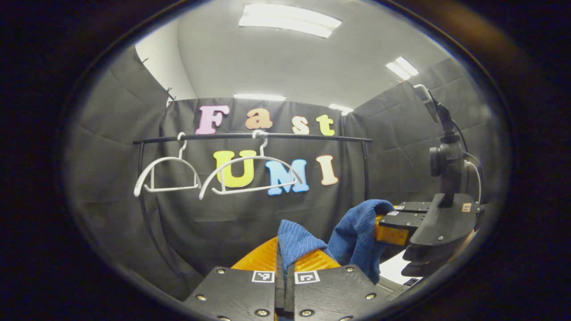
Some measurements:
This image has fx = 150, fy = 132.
is the spot at x=267, y=268 more distant from the lens than the spot at x=224, y=233 -> No
How far from the camera would you say the spot at x=250, y=166 is (centimeters)? Tell me briefly. -> The depth is 113.9 centimetres.
I'd like to know which is nearer the camera: the spot at x=274, y=261 or the spot at x=256, y=193. Tell me briefly. -> The spot at x=274, y=261 is the nearer one.
Report the depth value at the spot at x=248, y=244. In centimeters, please. Tell me briefly. -> Approximately 91.6 centimetres.
What's the camera's distance to the spot at x=350, y=131 (centimeters)? Tell me briefly. -> Roughly 122.9 centimetres from the viewpoint.
